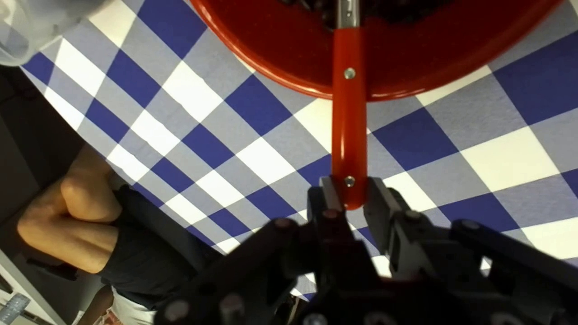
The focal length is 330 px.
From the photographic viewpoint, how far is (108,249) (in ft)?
3.29

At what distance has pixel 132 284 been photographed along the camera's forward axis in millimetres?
1063

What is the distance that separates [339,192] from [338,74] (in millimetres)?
58

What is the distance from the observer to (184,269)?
1.15 meters

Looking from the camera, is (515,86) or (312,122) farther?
(312,122)

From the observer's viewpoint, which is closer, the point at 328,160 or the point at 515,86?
the point at 515,86

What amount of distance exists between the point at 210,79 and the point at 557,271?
234 millimetres

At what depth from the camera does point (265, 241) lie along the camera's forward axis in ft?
0.36

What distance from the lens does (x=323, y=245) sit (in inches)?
4.23

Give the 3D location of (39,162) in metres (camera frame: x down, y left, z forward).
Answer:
(0.000, 1.610, 2.147)

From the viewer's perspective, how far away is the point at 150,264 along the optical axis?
1.07m

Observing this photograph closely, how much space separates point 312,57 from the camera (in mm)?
179

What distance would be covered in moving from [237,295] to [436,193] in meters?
0.21

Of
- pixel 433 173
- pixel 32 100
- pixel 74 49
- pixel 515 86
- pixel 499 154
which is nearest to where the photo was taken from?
pixel 515 86

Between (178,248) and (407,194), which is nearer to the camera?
(407,194)

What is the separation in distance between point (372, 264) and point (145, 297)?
1.21 m

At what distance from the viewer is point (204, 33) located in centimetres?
23.2

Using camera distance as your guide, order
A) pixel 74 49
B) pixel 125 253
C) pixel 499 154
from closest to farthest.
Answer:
pixel 499 154 < pixel 74 49 < pixel 125 253

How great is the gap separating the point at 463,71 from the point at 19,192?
2.66m

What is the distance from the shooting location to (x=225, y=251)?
17.68 inches

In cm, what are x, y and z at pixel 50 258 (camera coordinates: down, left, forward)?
(35.3, 87.0, 121.1)

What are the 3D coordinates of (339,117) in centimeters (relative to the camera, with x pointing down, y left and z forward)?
(-2.2, -2.5, 16.2)
